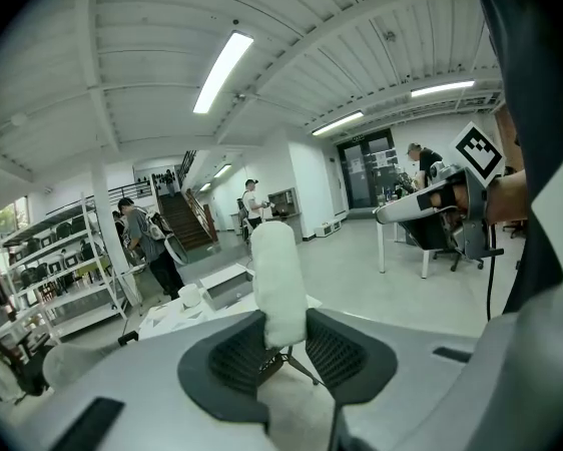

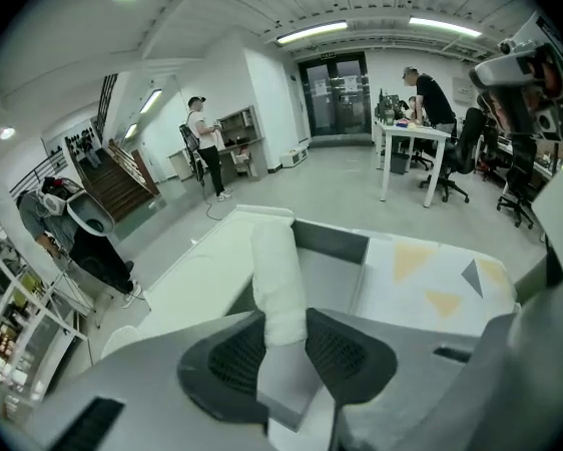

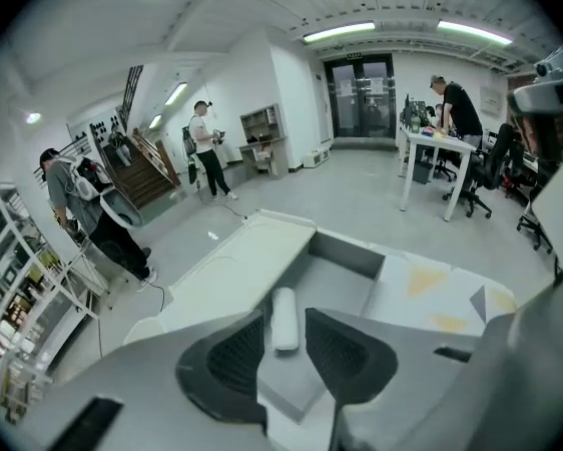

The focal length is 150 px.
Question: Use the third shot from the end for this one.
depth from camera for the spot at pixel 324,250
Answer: 2.83 metres

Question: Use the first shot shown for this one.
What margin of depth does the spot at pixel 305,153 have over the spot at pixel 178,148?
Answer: 1.11 metres

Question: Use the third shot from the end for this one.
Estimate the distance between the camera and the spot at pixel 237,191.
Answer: 5.26 metres

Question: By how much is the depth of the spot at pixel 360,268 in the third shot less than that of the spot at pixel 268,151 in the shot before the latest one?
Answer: 2.55 metres

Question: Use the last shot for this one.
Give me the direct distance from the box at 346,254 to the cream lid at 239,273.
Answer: 0.18 metres

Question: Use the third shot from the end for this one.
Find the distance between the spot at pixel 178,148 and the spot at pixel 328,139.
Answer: 4.36 metres

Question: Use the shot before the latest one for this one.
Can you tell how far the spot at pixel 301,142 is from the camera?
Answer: 4.07 metres

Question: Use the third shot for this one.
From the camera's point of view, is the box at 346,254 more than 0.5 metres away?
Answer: no

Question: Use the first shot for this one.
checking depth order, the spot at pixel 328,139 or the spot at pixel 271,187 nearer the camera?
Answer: the spot at pixel 271,187

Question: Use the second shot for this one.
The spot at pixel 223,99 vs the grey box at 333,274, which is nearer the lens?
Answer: the grey box at 333,274

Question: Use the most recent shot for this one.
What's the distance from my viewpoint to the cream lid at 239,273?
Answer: 0.22 metres

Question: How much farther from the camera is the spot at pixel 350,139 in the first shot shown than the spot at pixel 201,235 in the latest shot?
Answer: 2.70 metres

